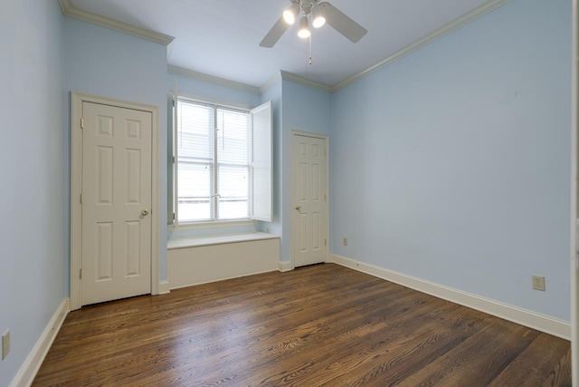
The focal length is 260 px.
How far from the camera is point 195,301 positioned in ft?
8.91

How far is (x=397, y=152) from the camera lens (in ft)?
10.7

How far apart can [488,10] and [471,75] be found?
56cm

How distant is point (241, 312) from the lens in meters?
2.46

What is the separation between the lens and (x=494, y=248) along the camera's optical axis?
2.40m

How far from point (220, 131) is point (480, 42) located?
10.7 feet

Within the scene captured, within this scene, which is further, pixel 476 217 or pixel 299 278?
pixel 299 278

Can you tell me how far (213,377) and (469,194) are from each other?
269cm

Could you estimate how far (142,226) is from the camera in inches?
111

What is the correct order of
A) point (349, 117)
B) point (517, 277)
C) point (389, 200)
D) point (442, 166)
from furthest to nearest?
point (349, 117), point (389, 200), point (442, 166), point (517, 277)

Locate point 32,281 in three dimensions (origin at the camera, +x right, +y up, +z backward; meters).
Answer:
(-1.63, -0.56, -1.64)

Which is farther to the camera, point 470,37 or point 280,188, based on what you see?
point 280,188

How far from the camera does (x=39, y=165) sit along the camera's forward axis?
179 cm

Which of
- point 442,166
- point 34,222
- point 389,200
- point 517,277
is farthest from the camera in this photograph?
point 389,200

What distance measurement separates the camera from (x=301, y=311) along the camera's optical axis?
8.11 feet

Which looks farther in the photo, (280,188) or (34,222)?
(280,188)

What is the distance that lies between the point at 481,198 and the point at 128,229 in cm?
358

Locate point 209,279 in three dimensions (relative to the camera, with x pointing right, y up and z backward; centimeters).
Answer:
(-101, -109, -327)

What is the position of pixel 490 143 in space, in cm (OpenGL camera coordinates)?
(188, 47, -242)

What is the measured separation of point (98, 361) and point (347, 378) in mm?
1642

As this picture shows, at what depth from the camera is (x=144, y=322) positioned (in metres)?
2.26

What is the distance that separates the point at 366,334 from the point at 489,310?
130 cm

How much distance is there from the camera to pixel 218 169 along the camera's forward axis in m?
3.90
